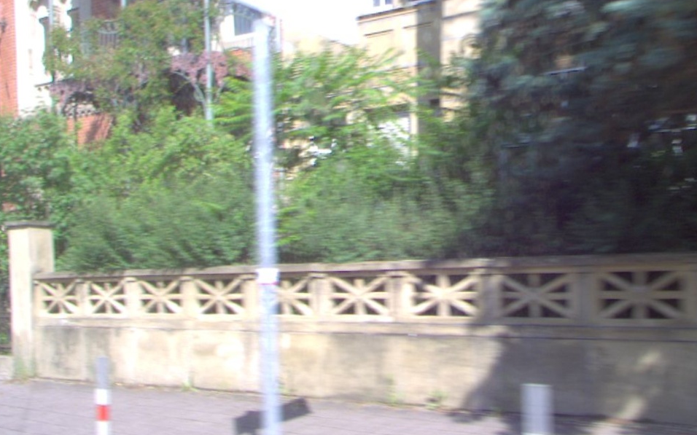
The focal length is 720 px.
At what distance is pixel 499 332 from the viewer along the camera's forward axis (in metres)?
6.46

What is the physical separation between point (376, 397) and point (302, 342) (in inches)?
40.3

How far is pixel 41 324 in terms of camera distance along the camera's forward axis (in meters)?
9.84

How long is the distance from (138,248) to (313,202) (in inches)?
95.2

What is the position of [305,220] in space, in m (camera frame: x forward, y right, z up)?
(8.56, -0.51, -0.04)

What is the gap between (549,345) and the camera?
618cm

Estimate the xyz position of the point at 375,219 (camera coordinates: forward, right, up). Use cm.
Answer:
(813, 31, -3)

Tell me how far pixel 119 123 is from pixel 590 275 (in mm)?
11018

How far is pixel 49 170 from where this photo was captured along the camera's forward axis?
11.3m

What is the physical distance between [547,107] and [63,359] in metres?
7.02

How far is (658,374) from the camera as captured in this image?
567cm

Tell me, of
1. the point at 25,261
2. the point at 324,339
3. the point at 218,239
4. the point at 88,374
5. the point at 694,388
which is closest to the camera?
the point at 694,388

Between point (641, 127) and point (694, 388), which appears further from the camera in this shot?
point (641, 127)

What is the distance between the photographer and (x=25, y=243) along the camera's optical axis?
394 inches

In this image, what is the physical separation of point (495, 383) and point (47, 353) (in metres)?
6.31

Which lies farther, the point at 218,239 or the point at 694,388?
the point at 218,239

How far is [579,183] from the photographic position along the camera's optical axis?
9.28 m

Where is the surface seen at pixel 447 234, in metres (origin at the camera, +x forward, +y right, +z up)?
(7.08, 0.99, -0.17)

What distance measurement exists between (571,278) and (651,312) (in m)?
0.86

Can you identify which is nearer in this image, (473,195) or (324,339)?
(324,339)

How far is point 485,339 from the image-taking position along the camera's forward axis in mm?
6492

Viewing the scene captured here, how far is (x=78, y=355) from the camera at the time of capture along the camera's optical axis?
9.44 metres

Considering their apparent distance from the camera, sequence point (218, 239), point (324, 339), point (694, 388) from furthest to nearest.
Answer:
point (218, 239) > point (324, 339) > point (694, 388)
